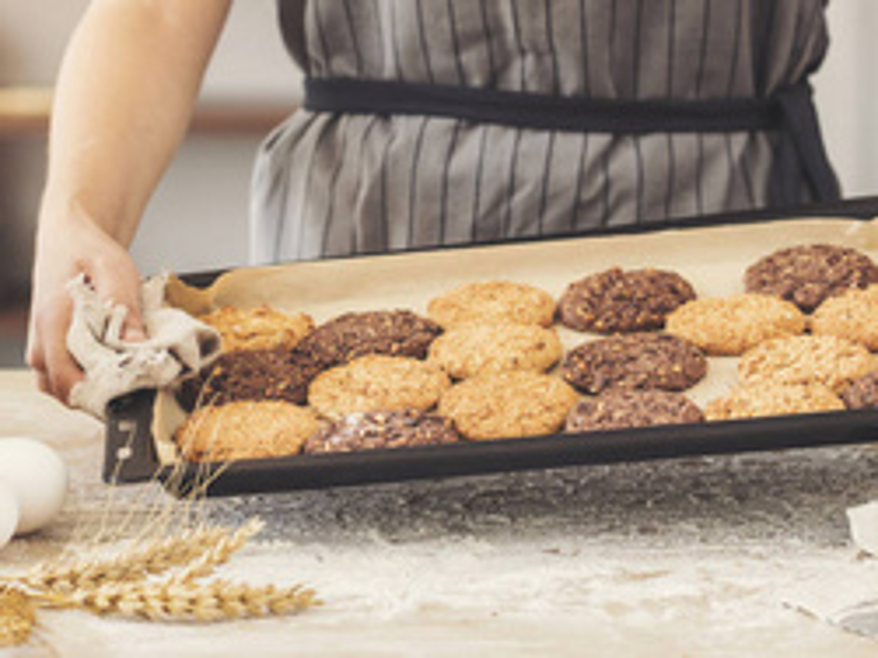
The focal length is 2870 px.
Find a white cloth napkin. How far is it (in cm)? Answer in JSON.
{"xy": [131, 355], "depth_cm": 135.3}
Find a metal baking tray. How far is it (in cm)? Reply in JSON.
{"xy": [606, 442], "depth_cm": 130.0}
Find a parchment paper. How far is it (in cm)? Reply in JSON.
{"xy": [680, 250], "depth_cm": 163.0}
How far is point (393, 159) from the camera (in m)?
1.695
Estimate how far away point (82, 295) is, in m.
1.379
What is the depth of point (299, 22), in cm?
177.8
